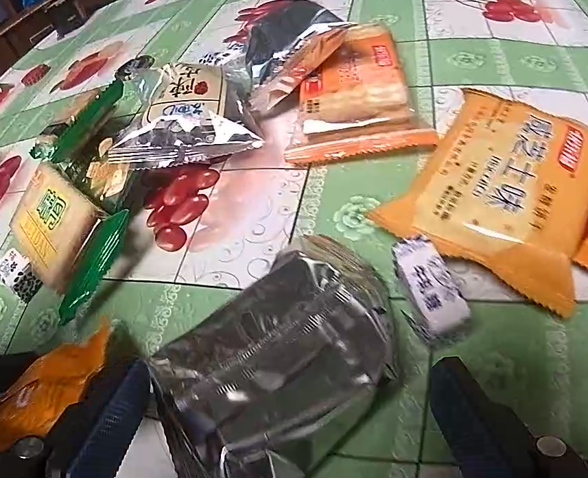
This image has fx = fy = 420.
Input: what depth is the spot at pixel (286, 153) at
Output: 7.9 inches
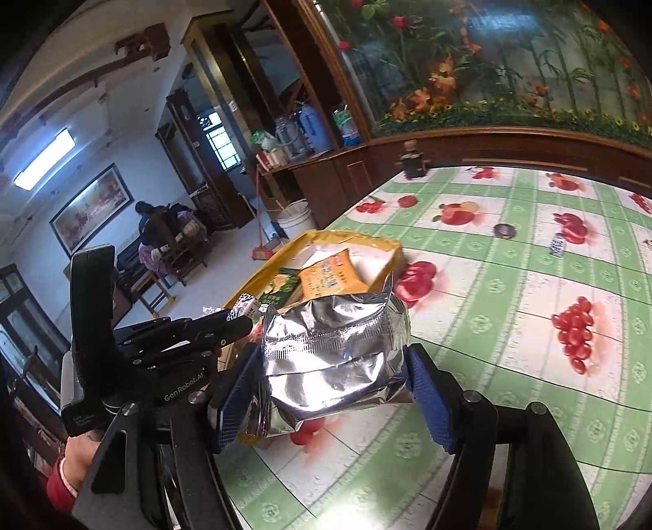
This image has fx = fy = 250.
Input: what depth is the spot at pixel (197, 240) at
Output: 120.3 inches
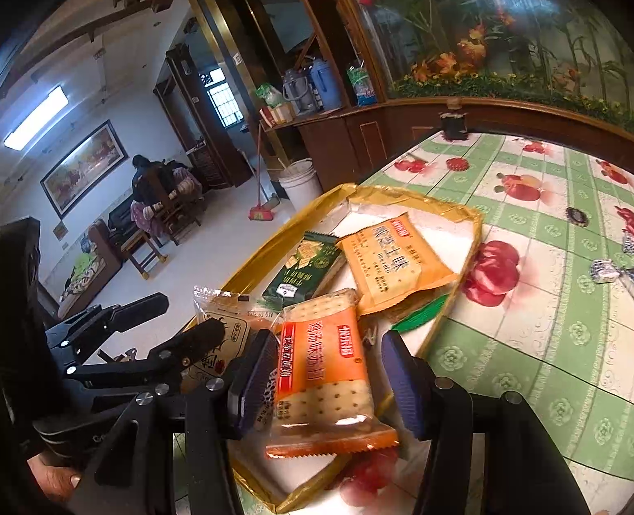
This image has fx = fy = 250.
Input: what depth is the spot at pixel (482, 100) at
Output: 30.4 inches
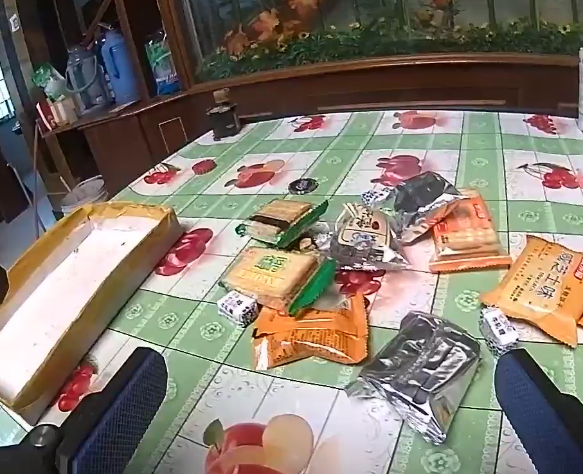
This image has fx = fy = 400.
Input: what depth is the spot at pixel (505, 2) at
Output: 39.9 inches
